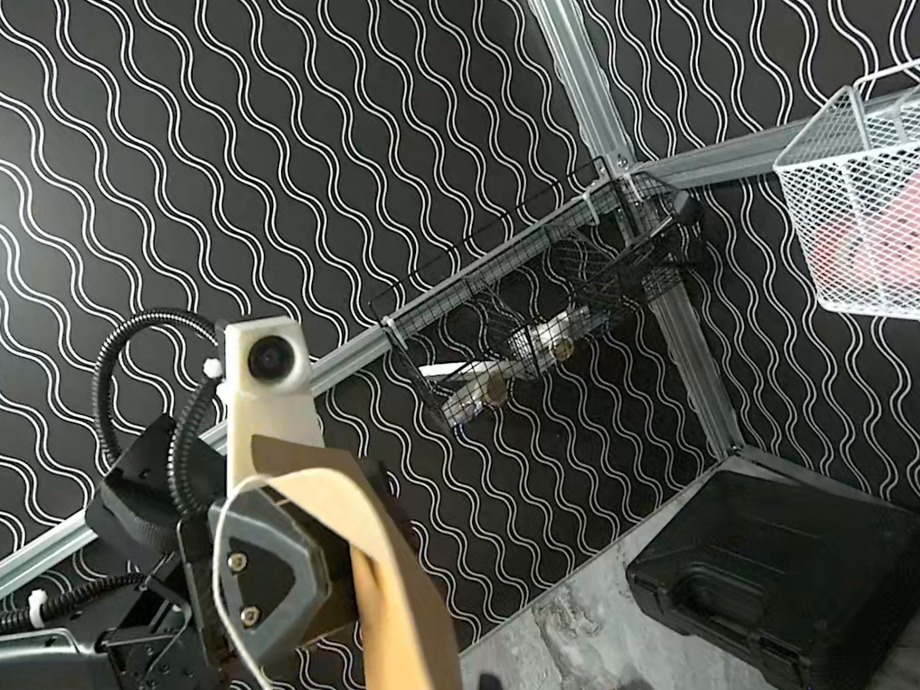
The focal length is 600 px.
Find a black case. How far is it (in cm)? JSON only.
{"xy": [788, 571], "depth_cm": 56.2}
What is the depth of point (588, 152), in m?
0.803
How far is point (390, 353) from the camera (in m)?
0.752
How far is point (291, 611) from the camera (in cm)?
25.3
